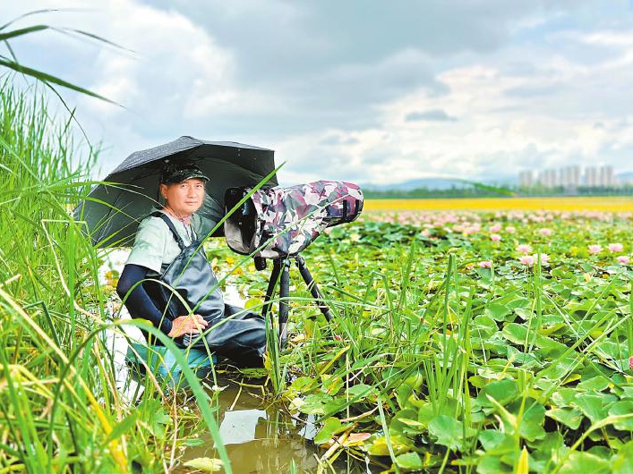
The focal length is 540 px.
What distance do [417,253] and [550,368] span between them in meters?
2.29

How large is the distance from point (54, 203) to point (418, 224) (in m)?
6.08

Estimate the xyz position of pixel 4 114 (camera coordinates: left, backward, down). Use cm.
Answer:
(132, -227, -52)

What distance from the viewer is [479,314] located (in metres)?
2.14

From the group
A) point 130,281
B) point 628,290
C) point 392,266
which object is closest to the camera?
point 130,281

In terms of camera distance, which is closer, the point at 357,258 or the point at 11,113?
the point at 11,113

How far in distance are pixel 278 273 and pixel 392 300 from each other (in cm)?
46

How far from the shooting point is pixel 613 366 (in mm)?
1514

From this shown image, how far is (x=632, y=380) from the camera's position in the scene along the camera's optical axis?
1443 mm

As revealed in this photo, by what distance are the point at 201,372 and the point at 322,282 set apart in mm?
1252

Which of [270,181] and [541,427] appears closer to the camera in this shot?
[541,427]

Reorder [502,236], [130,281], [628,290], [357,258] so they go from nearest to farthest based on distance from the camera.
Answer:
1. [130,281]
2. [628,290]
3. [357,258]
4. [502,236]

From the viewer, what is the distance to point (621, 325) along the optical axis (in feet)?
6.02

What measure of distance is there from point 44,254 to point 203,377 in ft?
2.62

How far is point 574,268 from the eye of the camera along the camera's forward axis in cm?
312

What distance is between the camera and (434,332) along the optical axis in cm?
161

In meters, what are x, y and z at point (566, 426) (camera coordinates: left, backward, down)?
(-0.61, -1.35, 0.47)

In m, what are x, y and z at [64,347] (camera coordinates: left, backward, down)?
(0.64, -1.37, 0.28)

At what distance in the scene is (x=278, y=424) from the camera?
1.59 m

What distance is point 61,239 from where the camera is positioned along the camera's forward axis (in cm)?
174

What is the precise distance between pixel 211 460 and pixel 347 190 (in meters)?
1.06

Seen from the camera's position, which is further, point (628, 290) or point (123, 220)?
point (628, 290)

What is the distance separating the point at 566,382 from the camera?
57.7 inches
